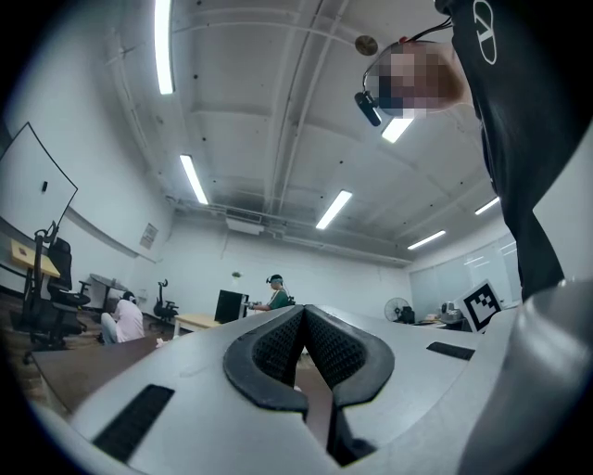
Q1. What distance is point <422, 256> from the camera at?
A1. about 403 centimeters

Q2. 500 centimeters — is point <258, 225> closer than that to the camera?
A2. yes

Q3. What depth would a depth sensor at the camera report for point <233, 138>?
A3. about 206 centimeters

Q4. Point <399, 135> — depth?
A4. about 117 centimeters

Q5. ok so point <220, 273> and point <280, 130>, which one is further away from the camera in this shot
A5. point <220, 273>

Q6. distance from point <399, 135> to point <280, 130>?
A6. about 166 centimeters

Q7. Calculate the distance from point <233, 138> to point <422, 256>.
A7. about 635 centimeters

